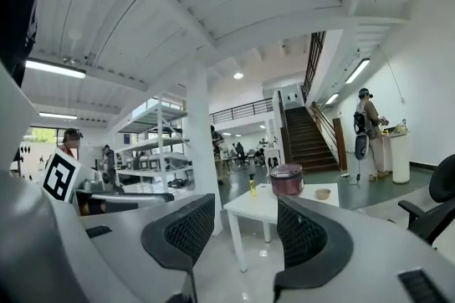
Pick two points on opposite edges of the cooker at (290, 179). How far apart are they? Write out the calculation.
Real size ~ 23.9 cm
Edges: (270, 180), (303, 179)
Size in pixels = sqrt((303 - 270)**2 + (180 - 179)**2) = 33 px
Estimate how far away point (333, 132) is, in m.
3.133
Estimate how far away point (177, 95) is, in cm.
705.0
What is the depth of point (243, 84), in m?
8.010
